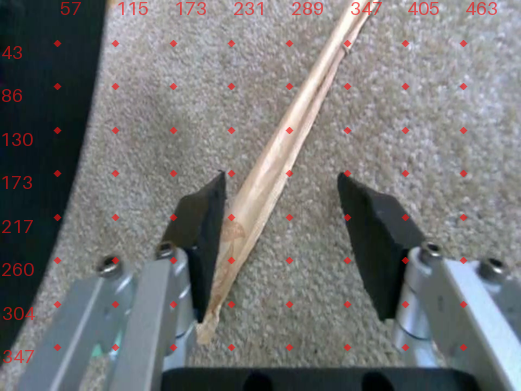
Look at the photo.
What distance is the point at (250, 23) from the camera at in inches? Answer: 8.1 in
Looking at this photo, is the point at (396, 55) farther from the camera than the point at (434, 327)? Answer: Yes
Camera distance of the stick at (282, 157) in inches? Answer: 6.1 in
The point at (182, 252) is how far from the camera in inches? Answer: 3.2 in
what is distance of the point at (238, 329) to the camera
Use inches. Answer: 5.5 in
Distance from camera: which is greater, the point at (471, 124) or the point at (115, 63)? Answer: The point at (115, 63)
